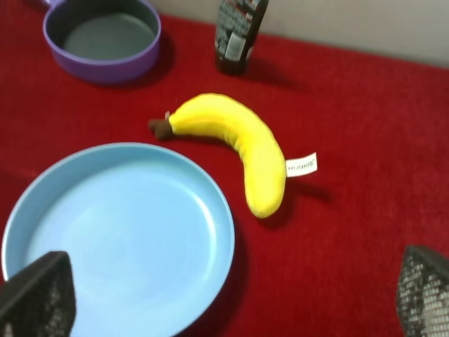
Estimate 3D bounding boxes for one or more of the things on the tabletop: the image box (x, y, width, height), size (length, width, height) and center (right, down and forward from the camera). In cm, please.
1. yellow plush banana: [149, 93, 137, 125], [17.4, 7.9, 4.9], [0.4, -2.3, 47.9] cm

